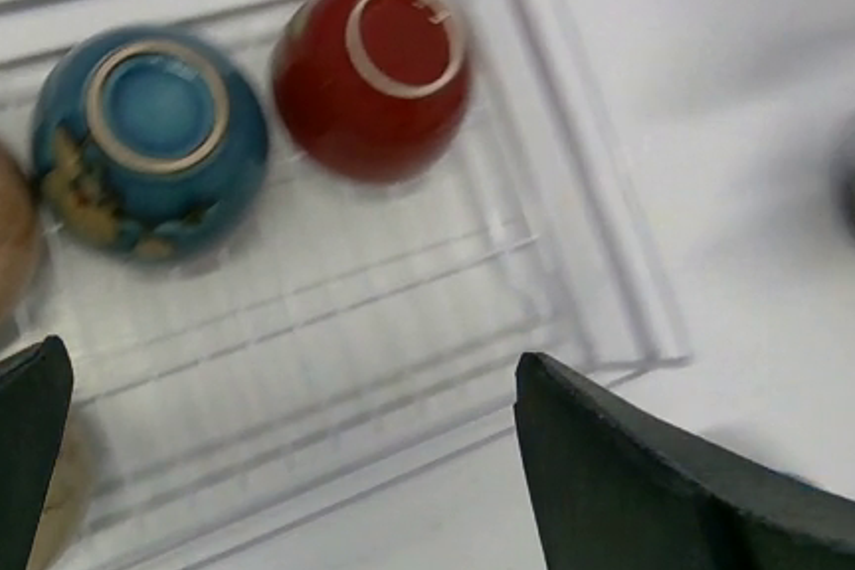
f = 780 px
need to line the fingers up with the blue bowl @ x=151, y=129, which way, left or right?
left
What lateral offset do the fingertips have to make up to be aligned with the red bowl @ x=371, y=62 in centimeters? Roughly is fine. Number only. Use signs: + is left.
-3
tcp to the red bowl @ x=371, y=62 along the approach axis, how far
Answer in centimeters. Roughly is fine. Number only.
24
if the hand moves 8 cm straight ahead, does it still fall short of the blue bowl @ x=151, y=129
Yes
